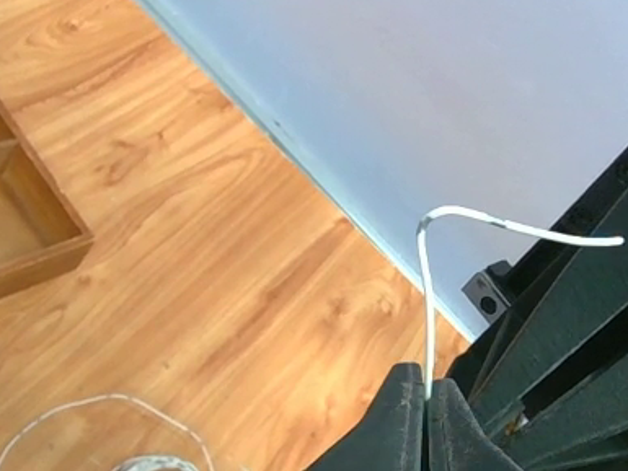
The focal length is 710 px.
Give me the depth of point (460, 460). 3.6 inches
Please tell me whether point (7, 194) or point (601, 271) is farther from the camera. Point (7, 194)
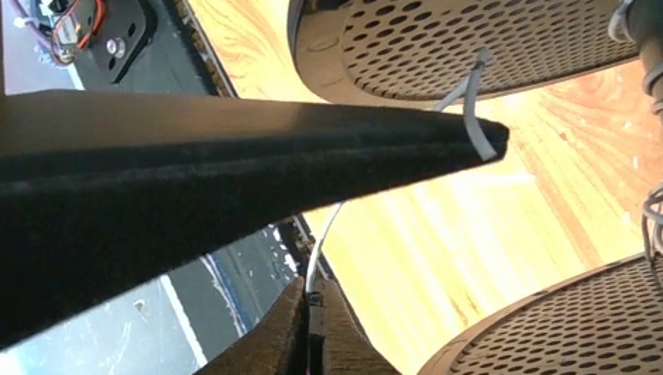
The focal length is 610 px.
Give me the depth of point (634, 243). 8.9 inches
Please tell me whether point (429, 198) or point (169, 368) is farther from the camera. Point (169, 368)
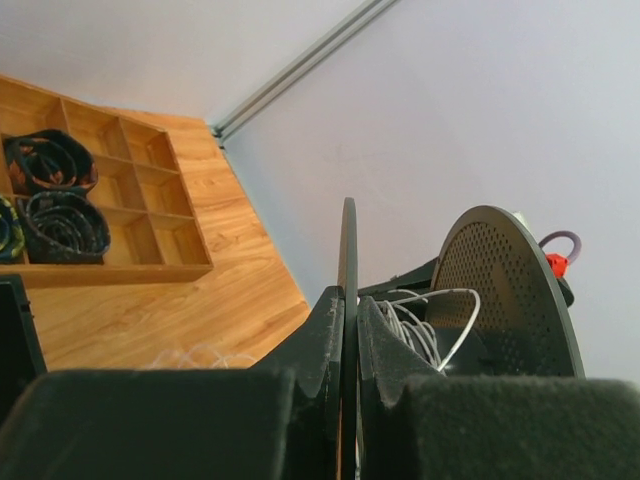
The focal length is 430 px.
Give me the depth of point (296, 163). 38.0 inches
Please tell me whether point (614, 225) or point (216, 123) is farther from the camera. Point (216, 123)
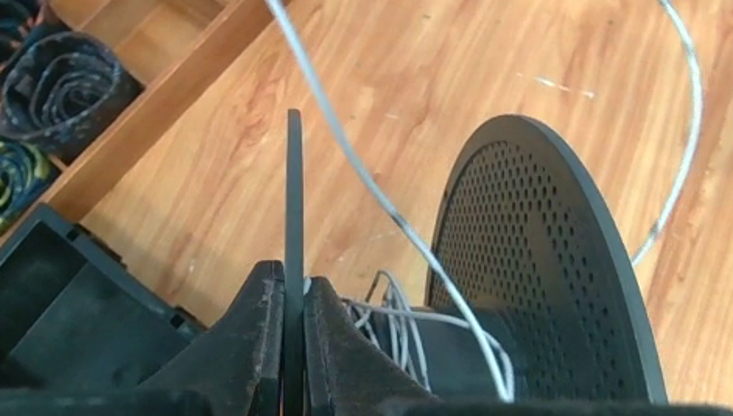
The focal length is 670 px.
Give me the depth of point (537, 134). 6.9 inches
Please tell me whether point (433, 39) or point (17, 346) is farther from the camera. Point (433, 39)
